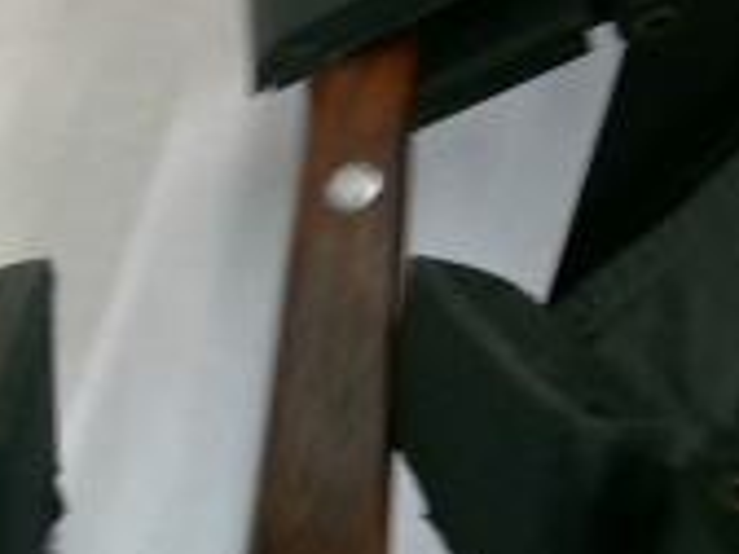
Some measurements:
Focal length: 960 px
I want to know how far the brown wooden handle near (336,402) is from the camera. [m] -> Around 0.097 metres.
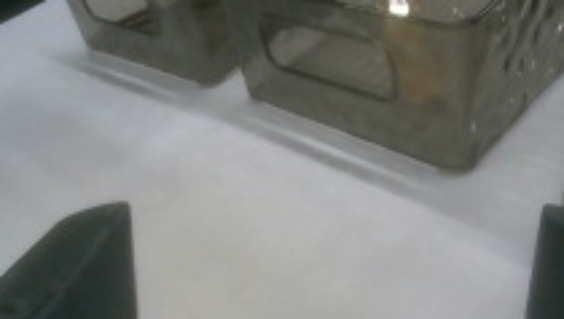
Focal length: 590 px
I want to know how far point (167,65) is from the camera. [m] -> Around 0.398 metres.
